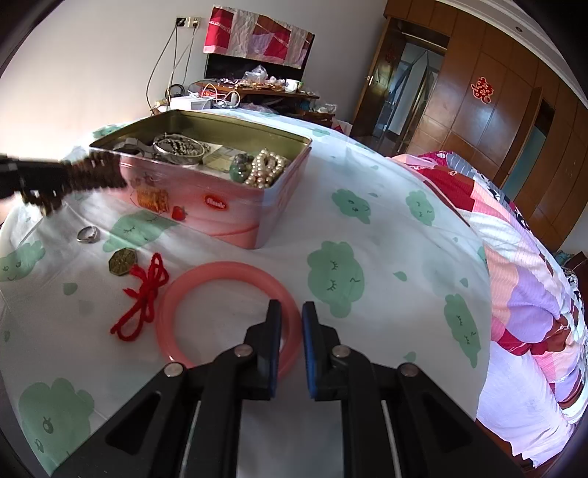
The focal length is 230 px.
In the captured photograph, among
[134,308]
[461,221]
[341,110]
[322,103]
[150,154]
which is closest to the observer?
[134,308]

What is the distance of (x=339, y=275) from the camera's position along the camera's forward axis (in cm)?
15.5

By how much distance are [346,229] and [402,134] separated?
15.357 feet

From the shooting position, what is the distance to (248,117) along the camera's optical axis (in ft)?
1.232

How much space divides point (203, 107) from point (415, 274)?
3.890 feet

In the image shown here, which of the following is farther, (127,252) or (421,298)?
(421,298)

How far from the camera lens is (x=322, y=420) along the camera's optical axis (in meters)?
0.081

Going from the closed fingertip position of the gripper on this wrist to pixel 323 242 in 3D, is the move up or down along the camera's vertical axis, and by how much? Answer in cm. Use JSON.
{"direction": "up", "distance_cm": 4.3}

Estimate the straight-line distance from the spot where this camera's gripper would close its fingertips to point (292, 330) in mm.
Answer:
17

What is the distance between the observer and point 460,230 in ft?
0.799

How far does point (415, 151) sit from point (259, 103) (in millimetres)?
2213

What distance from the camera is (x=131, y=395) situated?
6.9 cm

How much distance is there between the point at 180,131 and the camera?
0.869 feet

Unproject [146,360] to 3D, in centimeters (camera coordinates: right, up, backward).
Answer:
(-6.9, -5.4, -8.5)

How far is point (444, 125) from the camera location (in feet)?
6.452

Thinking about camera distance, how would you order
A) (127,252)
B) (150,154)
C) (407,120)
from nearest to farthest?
1. (127,252)
2. (150,154)
3. (407,120)

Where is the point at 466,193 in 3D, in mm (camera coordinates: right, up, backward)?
(598, 190, -557)

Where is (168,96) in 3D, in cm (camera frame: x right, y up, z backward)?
(-70.7, 92.4, -97.4)

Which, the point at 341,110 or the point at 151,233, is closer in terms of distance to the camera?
the point at 151,233

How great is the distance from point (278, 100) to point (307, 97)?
22.2cm

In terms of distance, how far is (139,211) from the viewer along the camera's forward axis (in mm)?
157

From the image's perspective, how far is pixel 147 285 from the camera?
0.109 meters

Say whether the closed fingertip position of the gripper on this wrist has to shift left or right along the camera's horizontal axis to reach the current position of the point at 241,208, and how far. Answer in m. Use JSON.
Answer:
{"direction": "left", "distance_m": 0.029}

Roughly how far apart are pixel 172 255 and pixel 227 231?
42 mm

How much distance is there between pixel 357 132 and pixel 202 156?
348.1cm

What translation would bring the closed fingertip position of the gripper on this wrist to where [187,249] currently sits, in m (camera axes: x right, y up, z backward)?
(-0.070, 0.037, -0.015)
